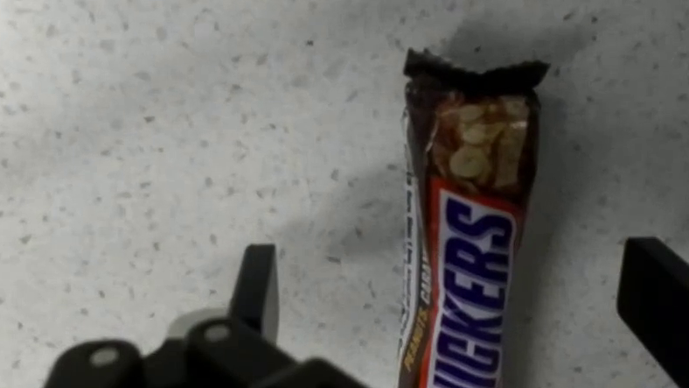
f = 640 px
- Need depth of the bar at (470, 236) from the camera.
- About 156 mm.
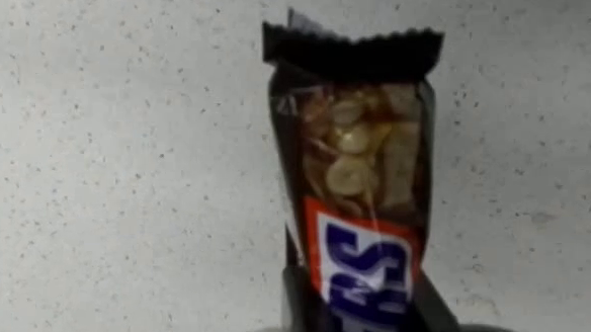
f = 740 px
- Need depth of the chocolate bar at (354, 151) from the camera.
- About 145 mm.
